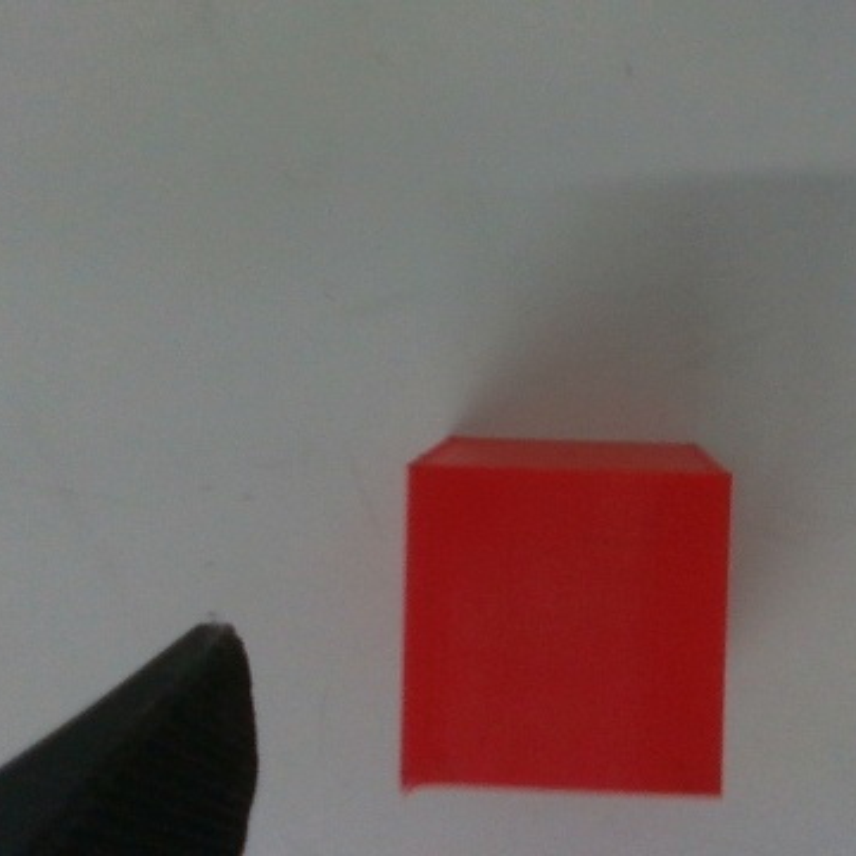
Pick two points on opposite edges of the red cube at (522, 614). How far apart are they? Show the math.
Physical size ≈ 4.9 cm
Opposite edges: (408, 612), (724, 620)
Size in pixels = √((724 − 408)² + (620 − 612)²) = 316 px
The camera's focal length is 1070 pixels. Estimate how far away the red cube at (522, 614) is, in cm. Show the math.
Distance = focal length × physical size ÷ size in pixels = 1070 × 4.9 ÷ 316 = 16.6 cm
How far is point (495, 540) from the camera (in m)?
0.16
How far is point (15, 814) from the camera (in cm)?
7.8
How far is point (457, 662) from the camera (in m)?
0.17
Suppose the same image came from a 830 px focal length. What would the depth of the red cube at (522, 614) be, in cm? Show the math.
Distance = focal length × physical size ÷ size in pixels = 830 × 4.9 ÷ 316 = 12.9 cm
